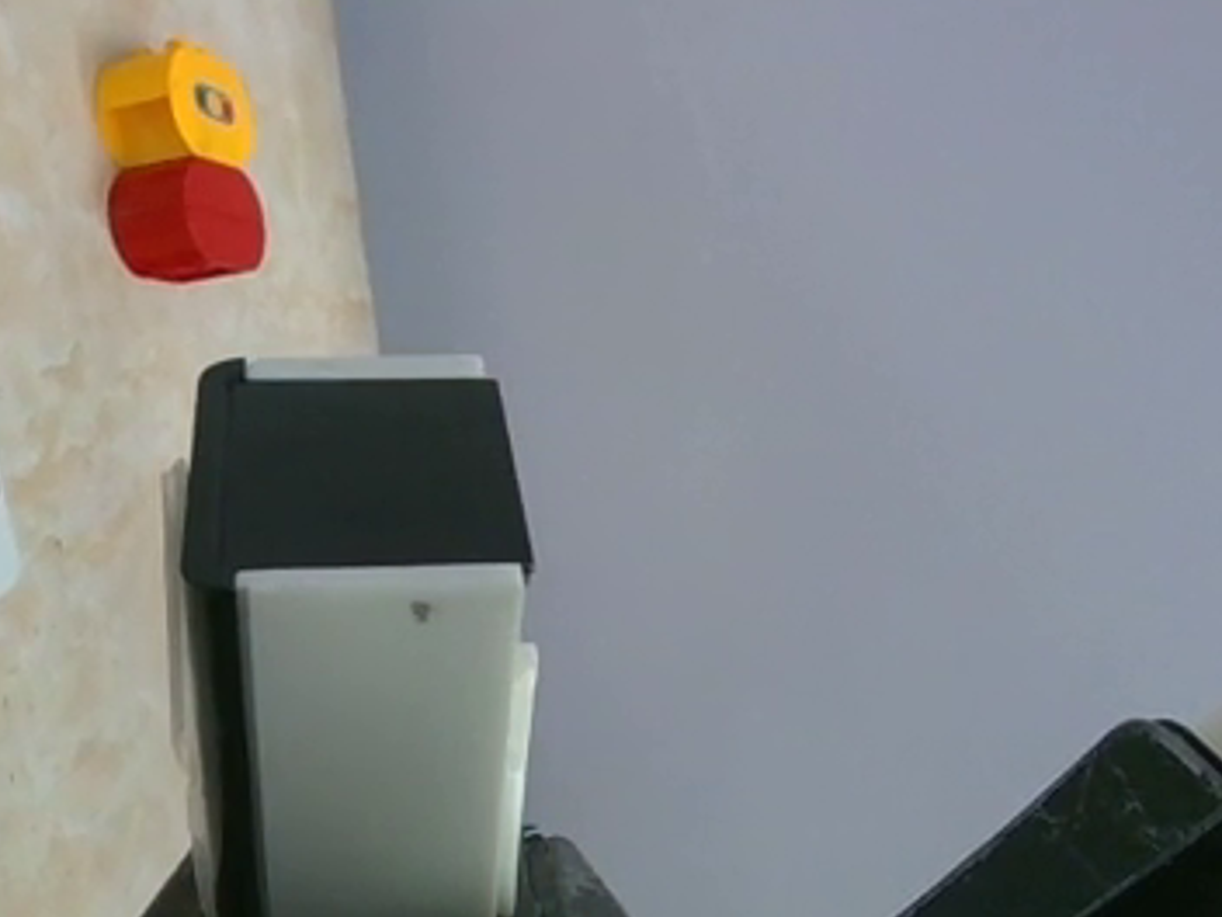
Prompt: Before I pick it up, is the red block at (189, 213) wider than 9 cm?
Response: no

